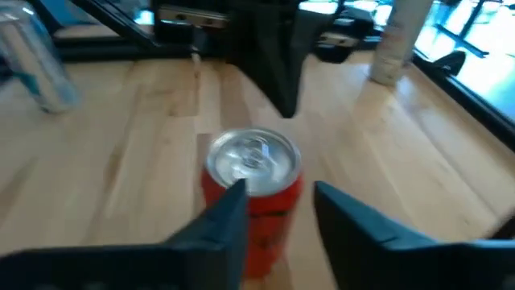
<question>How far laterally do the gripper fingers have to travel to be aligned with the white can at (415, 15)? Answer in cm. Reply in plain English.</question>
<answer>Approximately 20.7 cm right.</answer>
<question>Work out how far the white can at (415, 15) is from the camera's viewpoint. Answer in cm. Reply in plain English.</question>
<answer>It's about 36.8 cm away.</answer>
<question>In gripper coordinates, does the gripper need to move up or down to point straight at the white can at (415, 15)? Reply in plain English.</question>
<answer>It's up.</answer>
